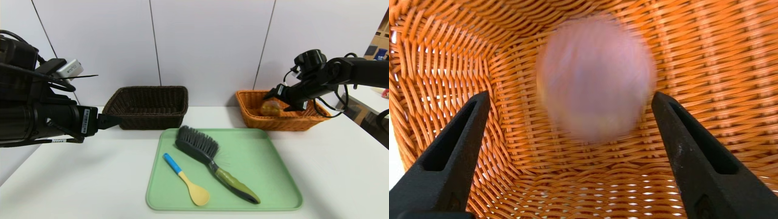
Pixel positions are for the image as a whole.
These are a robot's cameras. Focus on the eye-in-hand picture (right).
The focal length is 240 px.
Can the hand, opened 20 cm, get around the round pinkish-brown bun at (594, 79)?
yep

How far away does the round pinkish-brown bun at (594, 79) sit from the point where this was shot?
17.7 cm

